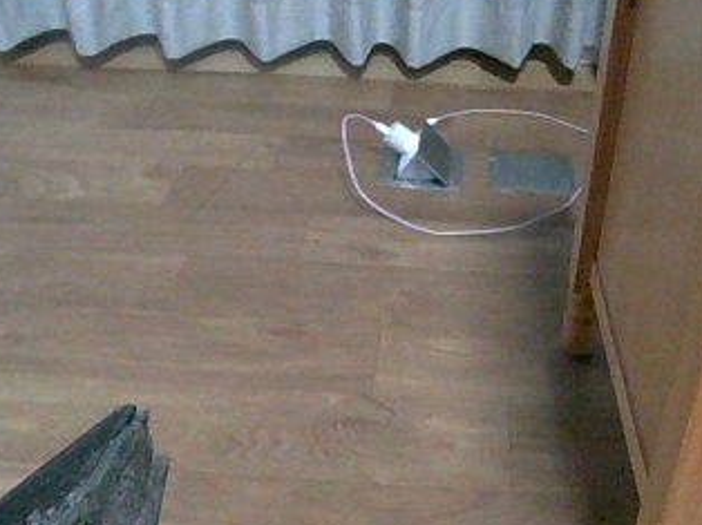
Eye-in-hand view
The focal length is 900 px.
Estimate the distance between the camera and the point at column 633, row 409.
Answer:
650 mm.
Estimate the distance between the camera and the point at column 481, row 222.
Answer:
1166 mm.
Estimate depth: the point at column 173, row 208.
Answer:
1196 mm.
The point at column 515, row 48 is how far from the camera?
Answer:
1504 mm.
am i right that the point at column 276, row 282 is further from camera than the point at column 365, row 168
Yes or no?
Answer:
No.
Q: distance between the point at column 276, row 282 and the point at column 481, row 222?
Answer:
289 mm.
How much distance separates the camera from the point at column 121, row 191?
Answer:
1236 mm.
